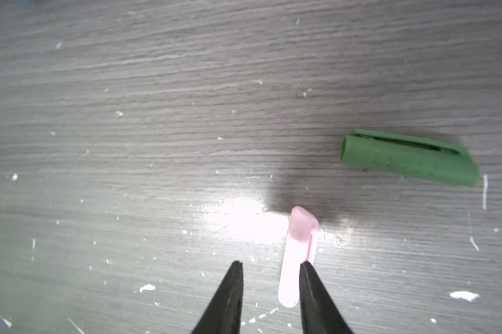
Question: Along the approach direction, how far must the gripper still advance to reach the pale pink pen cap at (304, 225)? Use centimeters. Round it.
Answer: Approx. 2cm.

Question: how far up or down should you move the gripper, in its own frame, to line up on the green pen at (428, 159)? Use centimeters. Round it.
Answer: It's 5cm up.

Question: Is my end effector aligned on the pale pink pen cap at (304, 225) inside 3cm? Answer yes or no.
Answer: Yes

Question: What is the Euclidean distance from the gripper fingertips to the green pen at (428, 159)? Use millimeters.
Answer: 87mm away.

